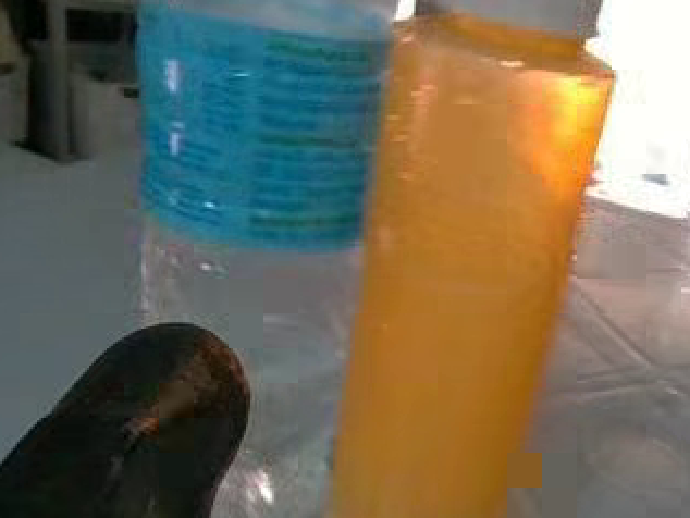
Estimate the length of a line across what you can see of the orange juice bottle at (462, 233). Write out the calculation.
True size: about 4.5 cm
Endpoints: (368, 214), (571, 255)
Apparent size = sqrt((571 - 368)^2 + (255 - 214)^2) = 207 px
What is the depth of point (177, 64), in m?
0.184
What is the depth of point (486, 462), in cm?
21.1
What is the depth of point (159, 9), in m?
0.183
